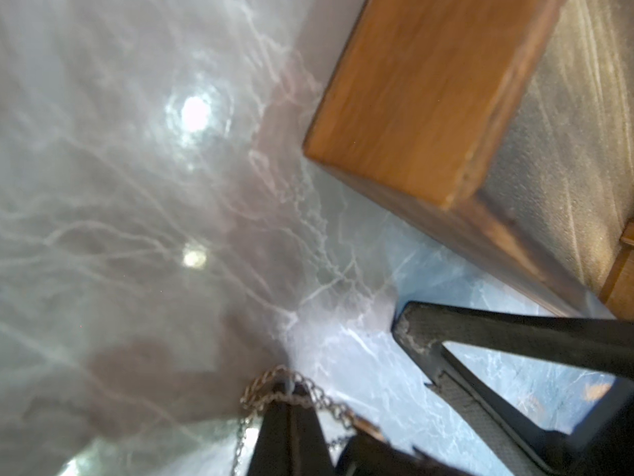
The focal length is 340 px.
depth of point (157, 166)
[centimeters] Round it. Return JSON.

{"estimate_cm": 6}

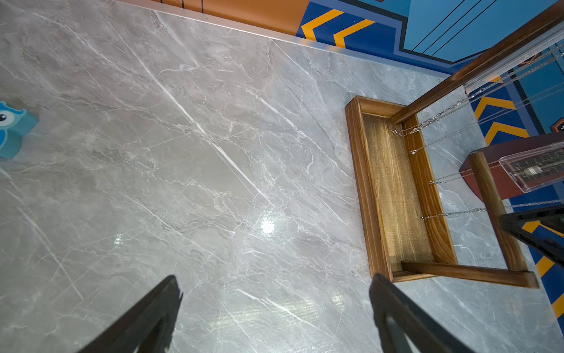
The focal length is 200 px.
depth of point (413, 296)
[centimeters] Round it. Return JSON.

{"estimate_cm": 33}

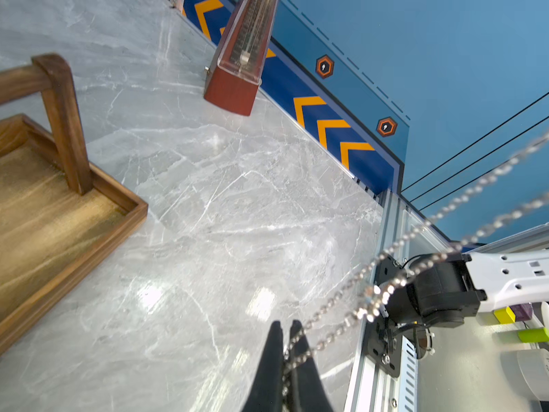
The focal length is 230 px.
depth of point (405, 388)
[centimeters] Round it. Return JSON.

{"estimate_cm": 35}

